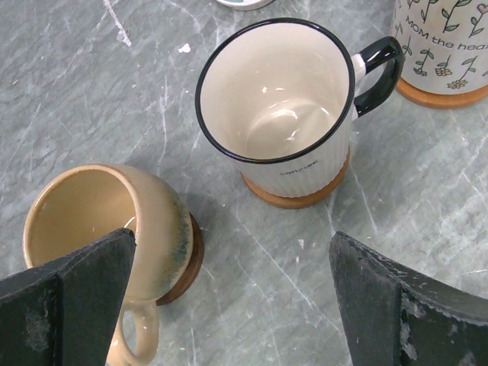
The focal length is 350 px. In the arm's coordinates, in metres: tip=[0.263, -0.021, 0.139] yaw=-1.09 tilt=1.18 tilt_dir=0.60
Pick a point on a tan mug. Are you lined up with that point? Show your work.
Tan mug: pixel (102, 198)
Where the gripper would land if it went straight down: (281, 261)
Offset right in the image ≈ -0.124 m
Offset up in the image ≈ 0.043 m
Image right, in the arm's axes = (cos(yaw), sin(yaw)) = (cos(-1.09), sin(-1.09)) = (0.462, -0.887)
Image up, in the arm's axes = (-sin(yaw), cos(yaw)) = (0.887, 0.462)
Move = offset right * image right + offset up * image up = -0.124 * (0.462, -0.887) + 0.043 * (0.887, 0.462) = (-0.019, 0.130) m
Goal = tip + move = (0.263, -0.021) + (-0.019, 0.130) = (0.244, 0.109) m
Length of the move = sqrt((-0.019)^2 + 0.130^2) = 0.131 m
Lined up (within 0.02 m)? 0.131 >= 0.02, so no
